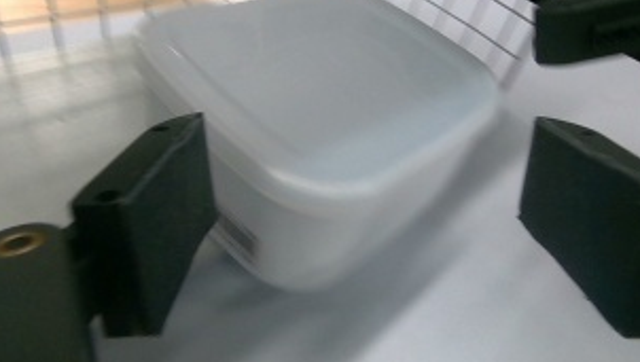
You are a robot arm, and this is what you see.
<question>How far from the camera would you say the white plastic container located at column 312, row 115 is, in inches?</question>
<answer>6.1 in</answer>
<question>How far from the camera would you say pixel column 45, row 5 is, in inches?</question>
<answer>13.3 in</answer>
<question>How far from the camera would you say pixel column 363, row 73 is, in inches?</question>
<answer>7.1 in</answer>
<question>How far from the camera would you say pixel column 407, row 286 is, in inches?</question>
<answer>8.3 in</answer>
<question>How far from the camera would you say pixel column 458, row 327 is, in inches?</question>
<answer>7.9 in</answer>
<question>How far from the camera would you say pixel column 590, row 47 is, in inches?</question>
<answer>6.6 in</answer>
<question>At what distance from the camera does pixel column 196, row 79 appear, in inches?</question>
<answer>6.1 in</answer>
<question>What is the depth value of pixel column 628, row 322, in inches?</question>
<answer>3.1 in</answer>
